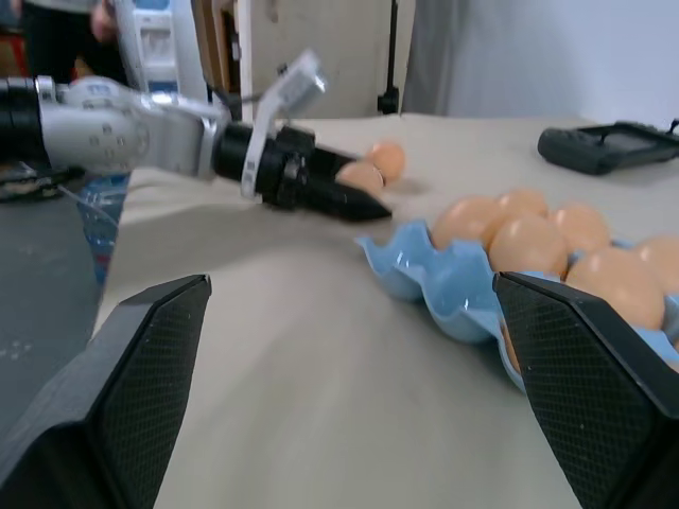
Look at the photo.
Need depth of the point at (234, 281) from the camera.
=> Approximately 0.267 m
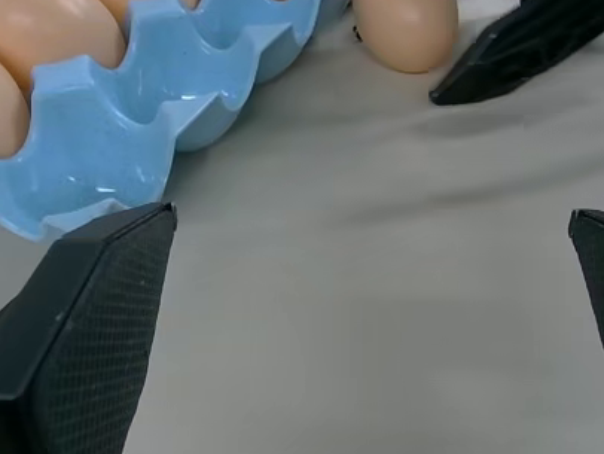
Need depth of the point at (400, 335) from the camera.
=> Approximately 0.152 m
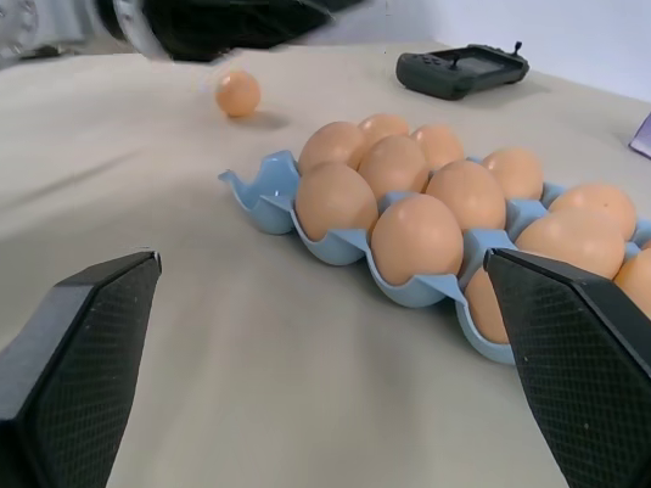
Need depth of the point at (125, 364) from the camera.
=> Approximately 0.080 m
